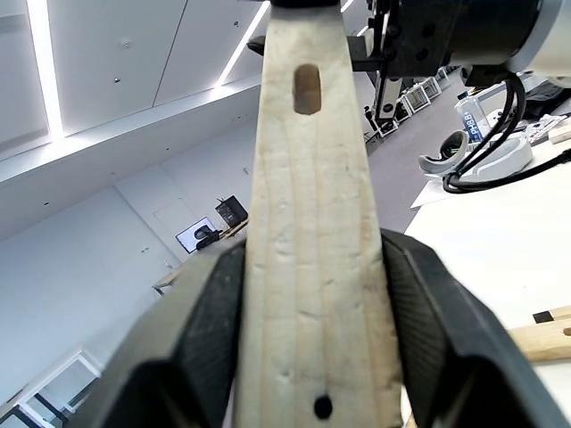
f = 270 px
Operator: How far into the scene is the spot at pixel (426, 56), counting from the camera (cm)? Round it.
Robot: 16
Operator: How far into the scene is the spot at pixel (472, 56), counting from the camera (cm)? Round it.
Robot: 17
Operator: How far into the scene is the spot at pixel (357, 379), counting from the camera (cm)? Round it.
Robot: 7
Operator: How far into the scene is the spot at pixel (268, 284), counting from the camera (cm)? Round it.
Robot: 7
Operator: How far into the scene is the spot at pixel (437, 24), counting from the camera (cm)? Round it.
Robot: 14
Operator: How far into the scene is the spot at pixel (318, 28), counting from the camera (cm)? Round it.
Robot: 11
